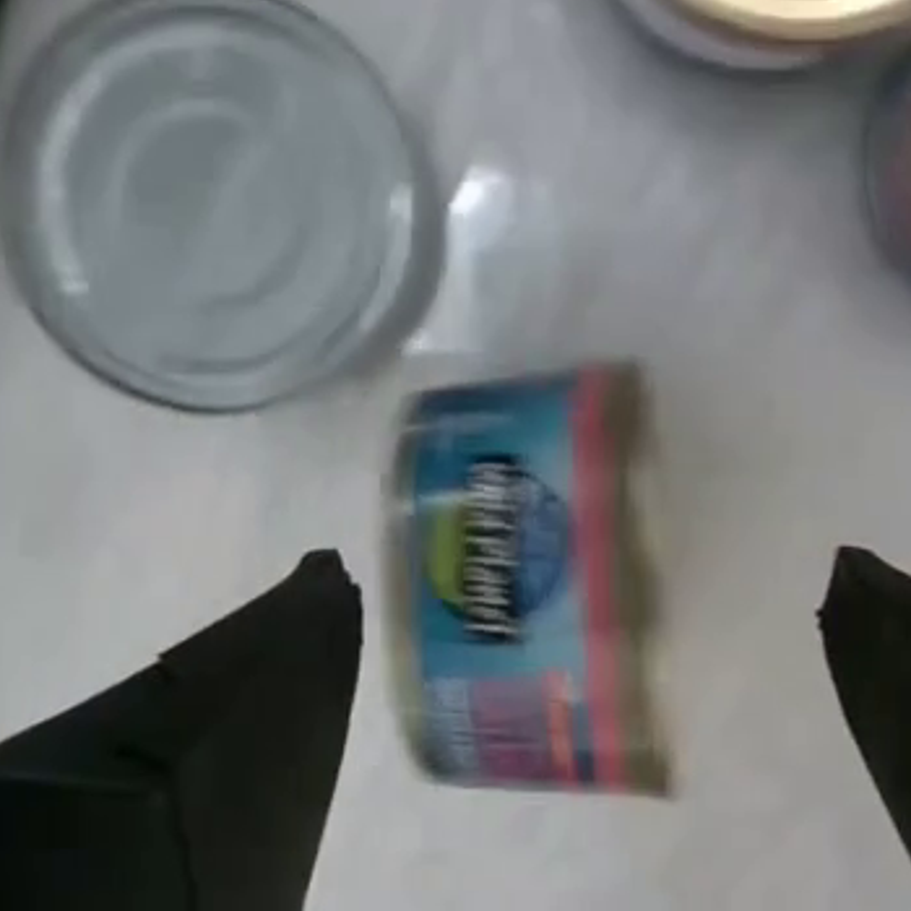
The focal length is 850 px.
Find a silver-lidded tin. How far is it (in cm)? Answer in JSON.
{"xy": [214, 222], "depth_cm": 19.7}
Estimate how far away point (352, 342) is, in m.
0.197
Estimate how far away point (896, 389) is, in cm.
20.3
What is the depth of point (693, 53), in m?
0.174
